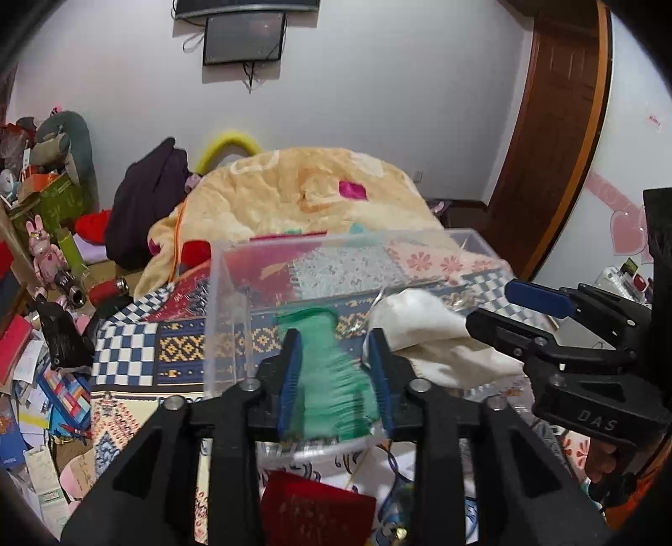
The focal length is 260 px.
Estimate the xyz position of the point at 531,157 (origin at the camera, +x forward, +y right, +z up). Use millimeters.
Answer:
(1470, 1554, 907)

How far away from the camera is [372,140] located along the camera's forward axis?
4.823ft

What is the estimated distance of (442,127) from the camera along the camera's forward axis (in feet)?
4.973

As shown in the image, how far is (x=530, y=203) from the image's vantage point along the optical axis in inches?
62.38

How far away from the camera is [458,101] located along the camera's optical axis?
138.7 cm

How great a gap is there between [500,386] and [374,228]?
0.475 metres

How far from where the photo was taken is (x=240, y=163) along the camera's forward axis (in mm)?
683

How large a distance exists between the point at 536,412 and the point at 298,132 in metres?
1.528

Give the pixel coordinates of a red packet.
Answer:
(319,513)

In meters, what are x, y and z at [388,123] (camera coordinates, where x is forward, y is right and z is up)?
(1.412, 0.325, 0.928)

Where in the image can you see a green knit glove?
(332, 378)

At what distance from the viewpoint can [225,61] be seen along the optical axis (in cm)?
84.9

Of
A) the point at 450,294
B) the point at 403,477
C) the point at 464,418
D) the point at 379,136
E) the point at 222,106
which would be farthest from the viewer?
the point at 379,136

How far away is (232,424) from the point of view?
58mm

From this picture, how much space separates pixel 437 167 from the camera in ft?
5.734

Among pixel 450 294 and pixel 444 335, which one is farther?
pixel 450 294

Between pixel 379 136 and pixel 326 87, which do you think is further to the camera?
pixel 379 136

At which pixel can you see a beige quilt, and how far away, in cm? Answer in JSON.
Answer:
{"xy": [303, 198], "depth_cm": 65.0}

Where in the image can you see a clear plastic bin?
(235, 303)

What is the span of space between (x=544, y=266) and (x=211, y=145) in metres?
1.969

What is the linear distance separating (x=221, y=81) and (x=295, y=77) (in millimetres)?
389

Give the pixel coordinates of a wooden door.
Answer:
(546,139)

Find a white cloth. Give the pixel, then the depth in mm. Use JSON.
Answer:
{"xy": [429, 332], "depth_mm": 169}
